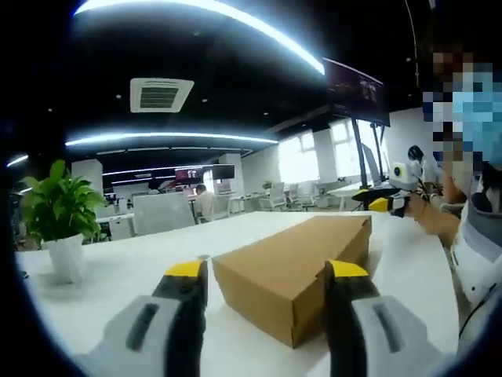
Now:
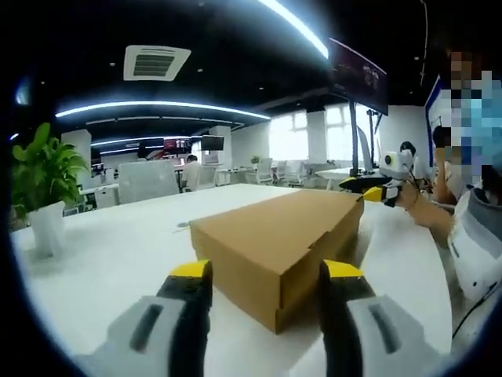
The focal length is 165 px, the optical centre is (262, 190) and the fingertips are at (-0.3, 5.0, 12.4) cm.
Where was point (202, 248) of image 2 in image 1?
[226, 281]
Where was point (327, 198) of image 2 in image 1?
[337, 223]
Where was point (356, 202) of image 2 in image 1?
[363, 225]
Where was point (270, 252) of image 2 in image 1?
[284, 279]
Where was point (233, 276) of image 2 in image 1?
[254, 304]
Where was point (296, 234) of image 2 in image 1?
[310, 259]
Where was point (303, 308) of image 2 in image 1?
[314, 324]
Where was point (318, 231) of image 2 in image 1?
[329, 255]
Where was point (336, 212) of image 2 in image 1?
[345, 236]
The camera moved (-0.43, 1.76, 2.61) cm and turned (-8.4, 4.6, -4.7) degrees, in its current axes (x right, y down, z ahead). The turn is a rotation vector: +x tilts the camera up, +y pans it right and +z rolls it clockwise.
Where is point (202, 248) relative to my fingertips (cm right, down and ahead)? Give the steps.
Match in image 1: (226, 281)
Lens distortion: too large to triangulate
Depth by eye ≈ 18.9 cm
Right of the camera ≈ -7.5 cm
Down from the camera ≈ 7.2 cm
From the fingertips = (right, down, depth) − fingertips = (-7.5, 7.2, 18.9) − (-0.3, 5.0, 12.4) = (-7.2, 2.2, 6.5) cm
If I closed now, would that point be between the fingertips? no
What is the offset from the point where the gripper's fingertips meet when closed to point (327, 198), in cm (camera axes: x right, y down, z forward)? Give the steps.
Match in image 1: (337, 223)
Lens distortion: too large to triangulate
Depth by eye ≈ 29.8 cm
Right of the camera ≈ 12.4 cm
Down from the camera ≈ 1.4 cm
From the fingertips = (right, down, depth) − fingertips = (12.4, 1.4, 29.8) − (-0.3, 5.0, 12.4) = (12.7, -3.6, 17.4) cm
If I closed now, would that point be between the fingertips? no
